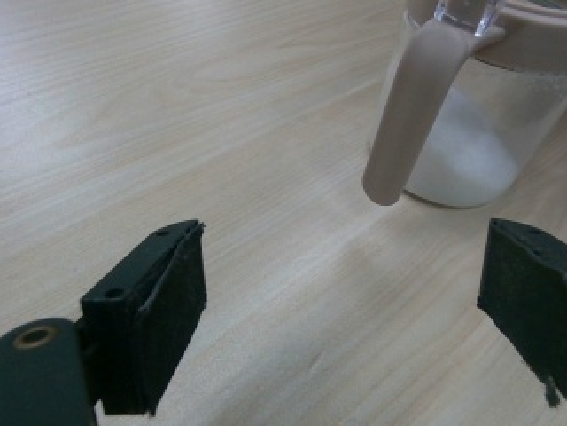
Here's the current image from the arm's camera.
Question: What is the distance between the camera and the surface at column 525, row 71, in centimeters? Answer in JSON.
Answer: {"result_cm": 12.4}

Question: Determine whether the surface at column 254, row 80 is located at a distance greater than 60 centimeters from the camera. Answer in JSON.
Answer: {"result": false}

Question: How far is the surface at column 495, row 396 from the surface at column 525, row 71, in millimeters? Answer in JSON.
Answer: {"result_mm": 114}

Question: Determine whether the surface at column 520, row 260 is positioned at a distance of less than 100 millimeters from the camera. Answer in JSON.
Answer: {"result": true}

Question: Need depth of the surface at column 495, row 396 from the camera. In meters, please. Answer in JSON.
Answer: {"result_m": 0.131}

